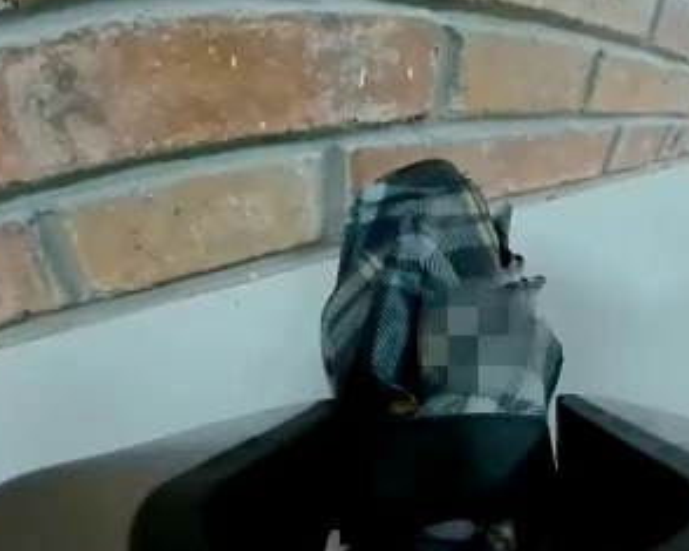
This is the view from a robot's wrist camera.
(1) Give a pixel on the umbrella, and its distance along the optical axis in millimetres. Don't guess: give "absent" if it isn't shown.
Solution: (x=425, y=298), 85 millimeters
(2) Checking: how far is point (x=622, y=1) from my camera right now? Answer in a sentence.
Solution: It's 143 millimeters away.
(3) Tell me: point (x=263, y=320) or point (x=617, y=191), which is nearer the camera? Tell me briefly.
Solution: Should be point (x=263, y=320).
